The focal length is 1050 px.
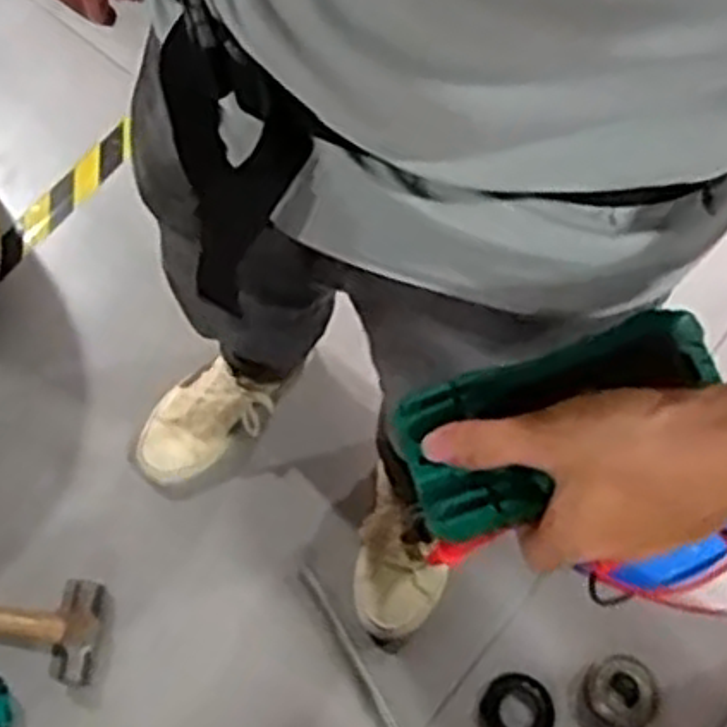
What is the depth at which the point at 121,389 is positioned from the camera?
4.293 feet

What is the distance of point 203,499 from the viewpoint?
125.0 centimetres

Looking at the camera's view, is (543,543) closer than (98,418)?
Yes

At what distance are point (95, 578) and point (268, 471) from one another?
23.9cm

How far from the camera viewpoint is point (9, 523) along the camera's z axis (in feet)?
4.105

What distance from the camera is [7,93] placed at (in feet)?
4.479

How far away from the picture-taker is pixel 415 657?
1232 mm

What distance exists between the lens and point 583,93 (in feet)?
1.126

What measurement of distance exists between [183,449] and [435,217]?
826mm

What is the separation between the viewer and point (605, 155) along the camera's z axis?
1.257 feet

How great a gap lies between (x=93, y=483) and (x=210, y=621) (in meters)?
0.218

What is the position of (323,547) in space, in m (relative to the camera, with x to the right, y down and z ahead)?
(-0.051, 0.215, 1.258)

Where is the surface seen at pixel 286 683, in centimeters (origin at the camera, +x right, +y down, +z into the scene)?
(-9.1, 35.8, 120.9)

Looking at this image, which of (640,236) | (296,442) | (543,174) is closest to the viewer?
(543,174)

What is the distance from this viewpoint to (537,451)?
42.4cm

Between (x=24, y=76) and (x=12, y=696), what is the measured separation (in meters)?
0.794

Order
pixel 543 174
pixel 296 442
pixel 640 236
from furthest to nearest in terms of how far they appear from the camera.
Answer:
pixel 296 442, pixel 640 236, pixel 543 174

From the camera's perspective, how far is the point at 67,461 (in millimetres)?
1282

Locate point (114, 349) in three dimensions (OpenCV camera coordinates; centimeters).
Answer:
(-32.3, -1.8, 132.4)

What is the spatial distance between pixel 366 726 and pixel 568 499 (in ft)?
2.783

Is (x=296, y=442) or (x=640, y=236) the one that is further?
(x=296, y=442)

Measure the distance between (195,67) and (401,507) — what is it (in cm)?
76.4
